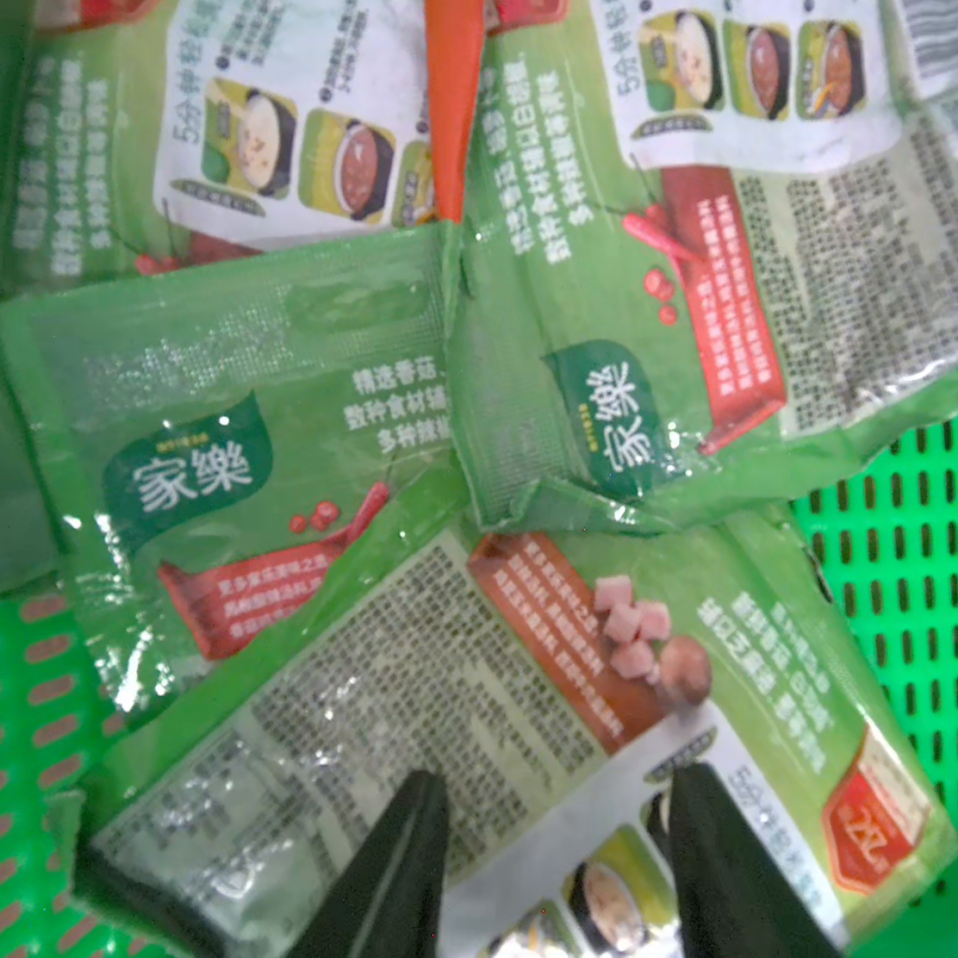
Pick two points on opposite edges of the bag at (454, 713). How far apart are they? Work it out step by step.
Actual size ≈ 14.2 cm
Opposite edges: (163, 713), (891, 713)
Size in pixels = 891 − 163 = 728 px
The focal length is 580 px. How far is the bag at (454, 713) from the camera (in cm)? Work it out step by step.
Distance from the camera = focal length × actual size / size in pixels = 580 × 14.2 / 728 = 11.3 cm
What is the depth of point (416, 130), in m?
0.109
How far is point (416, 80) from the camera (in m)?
0.110
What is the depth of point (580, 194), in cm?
10.6
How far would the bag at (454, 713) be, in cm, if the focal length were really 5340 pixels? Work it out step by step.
Distance from the camera = focal length × actual size / size in pixels = 5340 × 14.2 / 728 = 104.2 cm
